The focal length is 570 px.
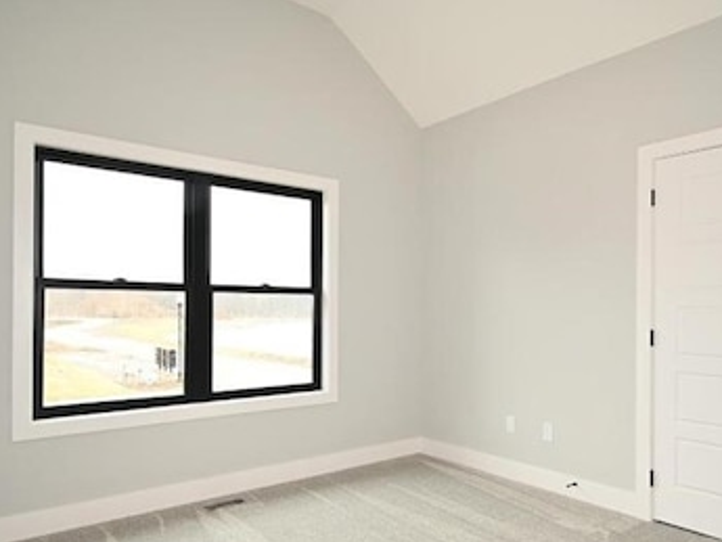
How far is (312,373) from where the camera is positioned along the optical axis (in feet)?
14.6

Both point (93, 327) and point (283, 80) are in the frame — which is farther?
point (283, 80)

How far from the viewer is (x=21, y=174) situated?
10.8 ft

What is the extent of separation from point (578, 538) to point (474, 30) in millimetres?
3327

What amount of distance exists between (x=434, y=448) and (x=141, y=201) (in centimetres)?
296

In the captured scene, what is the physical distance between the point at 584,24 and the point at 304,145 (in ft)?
6.88

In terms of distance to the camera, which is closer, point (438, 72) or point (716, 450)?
point (716, 450)

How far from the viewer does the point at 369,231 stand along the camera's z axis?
15.3ft

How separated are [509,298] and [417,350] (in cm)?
107

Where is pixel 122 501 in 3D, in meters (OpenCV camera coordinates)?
(-1.40, 1.38, 3.47)

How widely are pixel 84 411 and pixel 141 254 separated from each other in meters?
1.00

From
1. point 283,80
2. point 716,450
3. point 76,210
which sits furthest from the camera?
point 283,80

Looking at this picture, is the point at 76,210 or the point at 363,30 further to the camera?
the point at 363,30

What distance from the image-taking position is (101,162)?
3617 mm

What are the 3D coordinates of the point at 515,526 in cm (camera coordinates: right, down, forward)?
(92, 150, 317)

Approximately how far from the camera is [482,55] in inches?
160

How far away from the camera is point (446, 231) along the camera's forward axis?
15.6 ft

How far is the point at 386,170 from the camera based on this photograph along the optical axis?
4796 millimetres

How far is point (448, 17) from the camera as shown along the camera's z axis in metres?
3.98

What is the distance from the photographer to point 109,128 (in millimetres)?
3577

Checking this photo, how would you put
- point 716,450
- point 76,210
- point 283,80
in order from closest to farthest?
point 716,450 < point 76,210 < point 283,80

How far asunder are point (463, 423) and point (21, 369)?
9.95 feet

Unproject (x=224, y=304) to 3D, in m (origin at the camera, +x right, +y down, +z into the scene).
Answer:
(-0.93, 0.25, 4.08)
